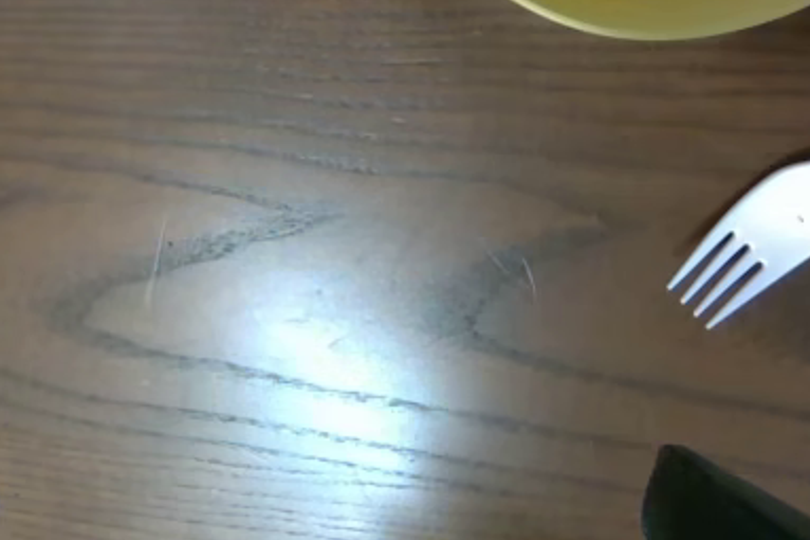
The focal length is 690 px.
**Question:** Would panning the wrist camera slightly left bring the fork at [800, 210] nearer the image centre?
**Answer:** no

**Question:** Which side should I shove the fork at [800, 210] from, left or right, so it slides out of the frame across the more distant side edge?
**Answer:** right

